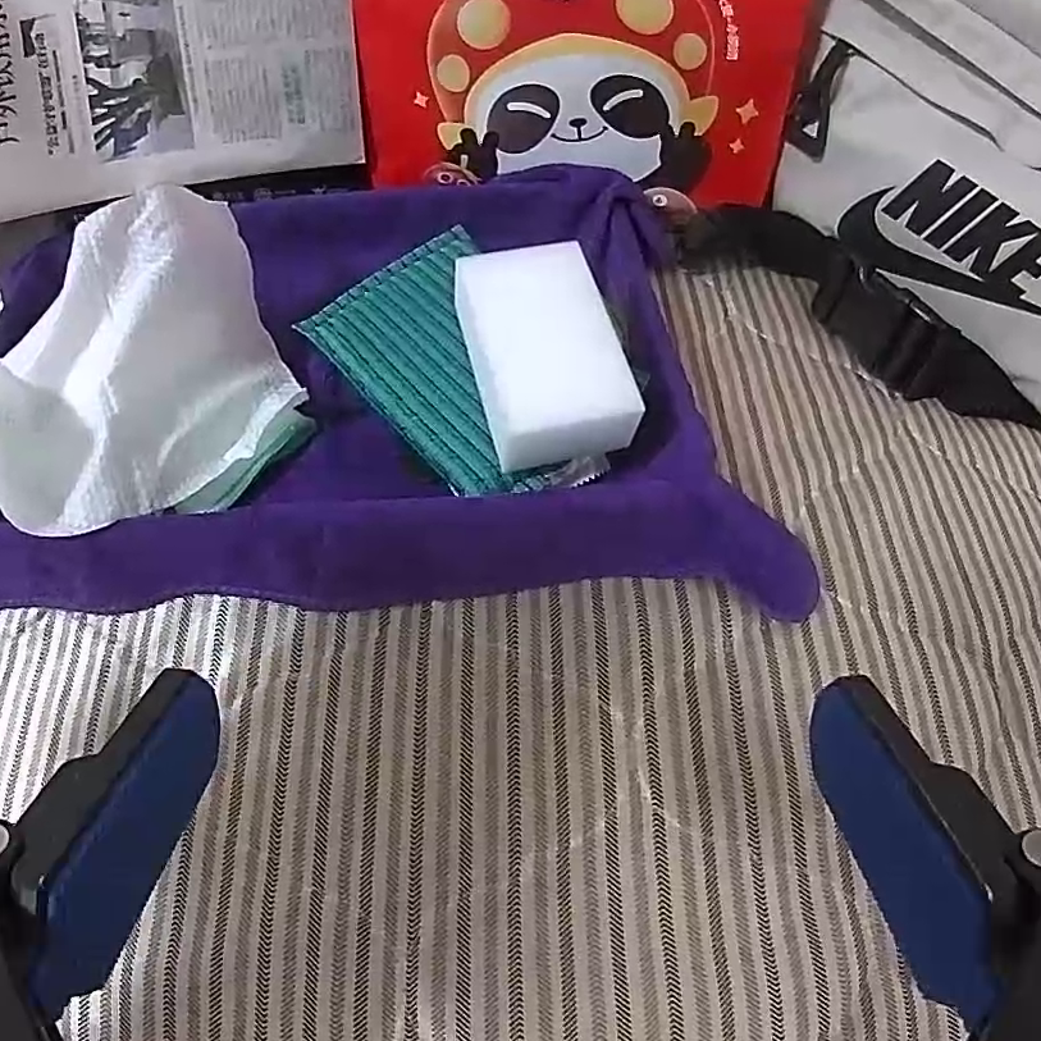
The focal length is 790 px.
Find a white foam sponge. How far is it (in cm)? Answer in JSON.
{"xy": [560, 393], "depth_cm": 27.1}
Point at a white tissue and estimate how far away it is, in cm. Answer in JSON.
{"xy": [147, 382], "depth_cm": 28.5}
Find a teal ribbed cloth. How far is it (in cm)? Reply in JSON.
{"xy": [388, 336], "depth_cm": 31.3}
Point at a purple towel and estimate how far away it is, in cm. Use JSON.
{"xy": [354, 525], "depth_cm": 27.0}
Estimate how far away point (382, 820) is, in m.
0.238
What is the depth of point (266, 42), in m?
0.349
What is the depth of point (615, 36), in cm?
34.6
